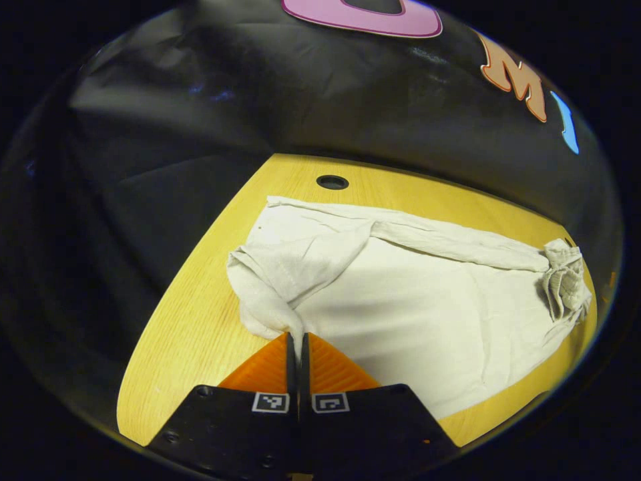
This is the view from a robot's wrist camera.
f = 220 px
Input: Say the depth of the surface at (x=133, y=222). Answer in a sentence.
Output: The surface at (x=133, y=222) has a depth from the camera of 37.2 cm.
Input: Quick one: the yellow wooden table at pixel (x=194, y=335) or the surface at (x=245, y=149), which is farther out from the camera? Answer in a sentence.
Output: Of the surface at (x=245, y=149) and the yellow wooden table at pixel (x=194, y=335), the one farther from the camera is the surface at (x=245, y=149).
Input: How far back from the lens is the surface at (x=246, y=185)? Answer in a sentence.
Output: The surface at (x=246, y=185) appears at a camera distance of 32.7 cm.
